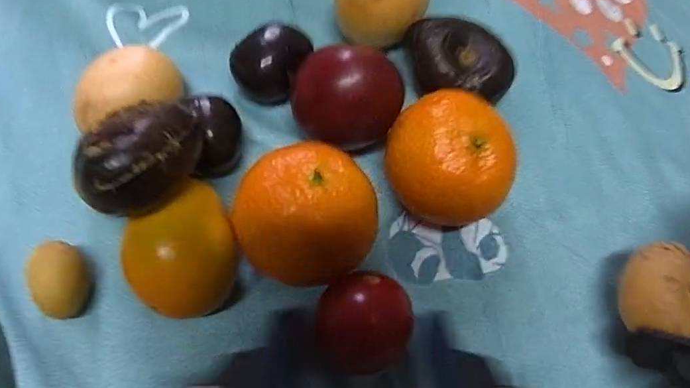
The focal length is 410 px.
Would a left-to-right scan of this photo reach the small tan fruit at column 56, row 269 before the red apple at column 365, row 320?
yes
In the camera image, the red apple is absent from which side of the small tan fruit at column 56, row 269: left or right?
left
